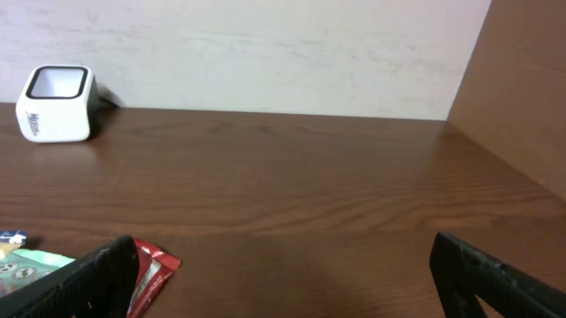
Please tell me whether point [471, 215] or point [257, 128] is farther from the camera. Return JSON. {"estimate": "point [257, 128]"}
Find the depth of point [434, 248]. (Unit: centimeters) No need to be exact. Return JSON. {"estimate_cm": 9}
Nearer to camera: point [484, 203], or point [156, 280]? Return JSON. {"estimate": "point [156, 280]"}
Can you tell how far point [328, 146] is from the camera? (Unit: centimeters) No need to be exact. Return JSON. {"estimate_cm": 51}
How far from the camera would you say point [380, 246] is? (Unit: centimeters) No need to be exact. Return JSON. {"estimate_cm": 32}
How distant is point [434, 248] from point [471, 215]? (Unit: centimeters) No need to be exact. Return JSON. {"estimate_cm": 36}
